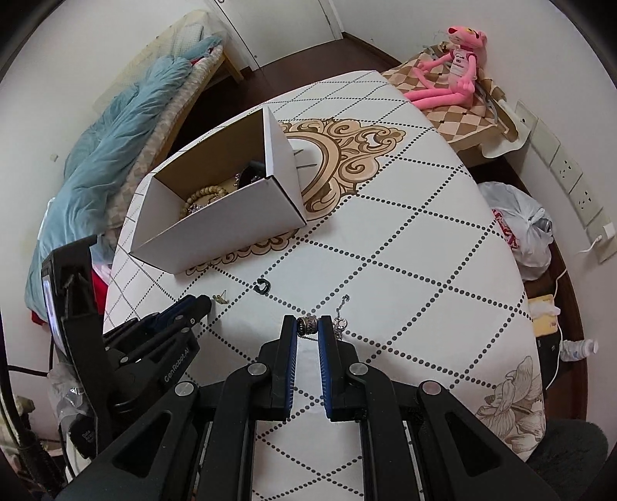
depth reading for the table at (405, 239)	17.9 centimeters
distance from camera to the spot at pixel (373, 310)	16.8 centimeters
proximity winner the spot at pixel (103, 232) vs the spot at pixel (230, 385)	the spot at pixel (230, 385)
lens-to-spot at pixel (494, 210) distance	41.4 centimeters
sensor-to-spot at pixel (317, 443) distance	14.1 centimeters
